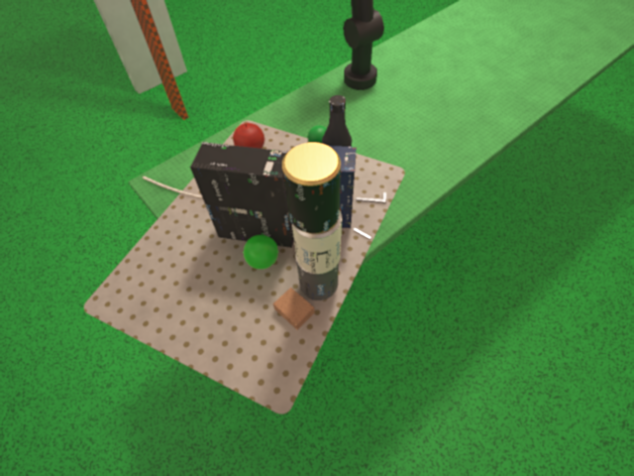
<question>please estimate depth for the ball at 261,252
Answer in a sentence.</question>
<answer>The depth is 29.7 in.</answer>
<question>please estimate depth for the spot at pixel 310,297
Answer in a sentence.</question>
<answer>The depth is 29.6 in.</answer>
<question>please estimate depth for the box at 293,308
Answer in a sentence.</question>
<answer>The depth is 28.6 in.</answer>
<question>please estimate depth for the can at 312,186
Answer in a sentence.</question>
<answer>The depth is 19.4 in.</answer>
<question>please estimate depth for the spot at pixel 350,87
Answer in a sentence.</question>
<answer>The depth is 44.2 in.</answer>
